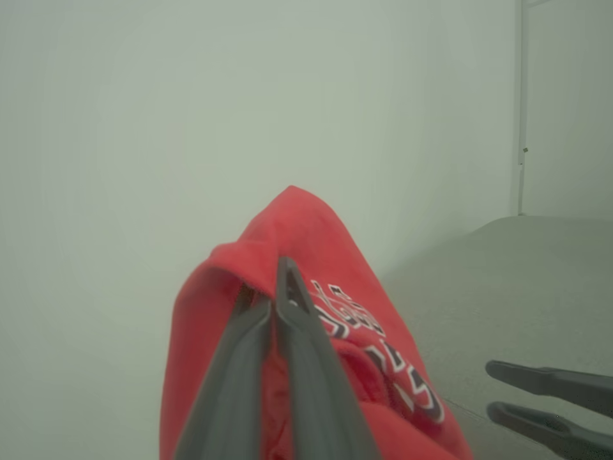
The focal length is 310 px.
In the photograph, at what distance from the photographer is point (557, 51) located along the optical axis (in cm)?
94.1

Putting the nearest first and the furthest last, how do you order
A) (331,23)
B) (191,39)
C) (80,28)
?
1. (80,28)
2. (191,39)
3. (331,23)

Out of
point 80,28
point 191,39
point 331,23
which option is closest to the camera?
point 80,28

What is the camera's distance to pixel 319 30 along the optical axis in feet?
2.361

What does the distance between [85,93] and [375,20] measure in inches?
27.50

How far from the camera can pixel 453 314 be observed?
627mm

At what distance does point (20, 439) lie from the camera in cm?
42.9

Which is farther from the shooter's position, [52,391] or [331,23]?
[331,23]

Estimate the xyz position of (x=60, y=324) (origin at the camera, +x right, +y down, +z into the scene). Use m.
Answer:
(-0.399, 0.153, 0.460)

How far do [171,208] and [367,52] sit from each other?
2.056ft

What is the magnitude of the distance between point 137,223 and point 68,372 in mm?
278

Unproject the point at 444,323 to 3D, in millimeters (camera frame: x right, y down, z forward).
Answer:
(262, 178, 605)

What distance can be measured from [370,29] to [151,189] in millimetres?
669

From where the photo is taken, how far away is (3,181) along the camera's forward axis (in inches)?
15.63

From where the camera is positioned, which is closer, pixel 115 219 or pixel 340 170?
pixel 115 219

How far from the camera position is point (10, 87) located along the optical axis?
0.392m

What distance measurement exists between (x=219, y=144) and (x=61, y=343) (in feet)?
1.478

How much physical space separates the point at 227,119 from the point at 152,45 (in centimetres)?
17.3

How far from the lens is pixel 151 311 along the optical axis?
557mm

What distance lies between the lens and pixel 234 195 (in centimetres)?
64.8

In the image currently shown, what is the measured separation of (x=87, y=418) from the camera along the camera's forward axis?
49.6cm

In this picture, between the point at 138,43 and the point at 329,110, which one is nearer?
the point at 138,43

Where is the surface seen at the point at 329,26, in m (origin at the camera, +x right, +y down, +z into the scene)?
(0.052, -0.469, 0.735)
